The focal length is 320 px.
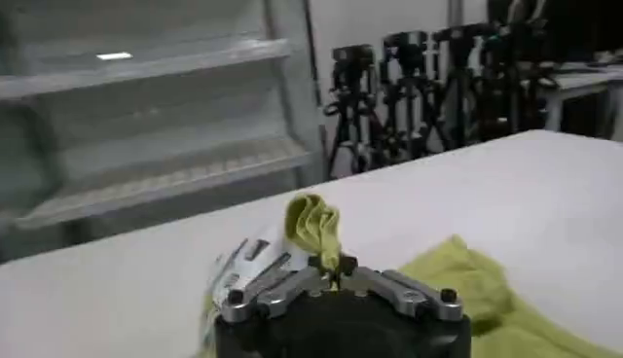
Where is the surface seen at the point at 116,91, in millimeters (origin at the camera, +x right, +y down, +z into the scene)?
(-745, -346, 1210)

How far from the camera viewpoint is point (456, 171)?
639mm

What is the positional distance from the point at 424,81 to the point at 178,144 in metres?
1.09

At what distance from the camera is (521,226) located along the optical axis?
0.44 meters

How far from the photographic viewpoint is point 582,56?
5.037 feet

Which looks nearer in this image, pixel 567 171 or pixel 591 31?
pixel 567 171

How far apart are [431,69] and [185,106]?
1164 millimetres

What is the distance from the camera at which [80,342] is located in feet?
1.15

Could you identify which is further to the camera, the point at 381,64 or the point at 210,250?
the point at 381,64

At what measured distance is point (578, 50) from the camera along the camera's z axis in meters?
1.53

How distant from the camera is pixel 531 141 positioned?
740 millimetres

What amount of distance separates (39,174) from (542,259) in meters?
1.50

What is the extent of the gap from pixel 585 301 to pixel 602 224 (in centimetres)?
16.7

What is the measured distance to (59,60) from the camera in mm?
1149

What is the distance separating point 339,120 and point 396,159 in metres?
0.30

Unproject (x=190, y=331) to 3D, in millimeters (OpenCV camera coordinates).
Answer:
(-131, 159, 342)

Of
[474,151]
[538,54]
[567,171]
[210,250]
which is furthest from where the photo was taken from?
[538,54]

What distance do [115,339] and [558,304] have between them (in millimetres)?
457

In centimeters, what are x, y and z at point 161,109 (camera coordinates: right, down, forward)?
(-60.1, -29.2, 127.0)

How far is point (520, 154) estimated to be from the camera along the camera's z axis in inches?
26.53

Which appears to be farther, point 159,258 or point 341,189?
point 341,189

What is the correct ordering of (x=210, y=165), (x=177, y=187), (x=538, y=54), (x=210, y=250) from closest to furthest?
(x=210, y=250) → (x=177, y=187) → (x=210, y=165) → (x=538, y=54)

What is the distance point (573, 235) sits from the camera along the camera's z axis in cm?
40.0
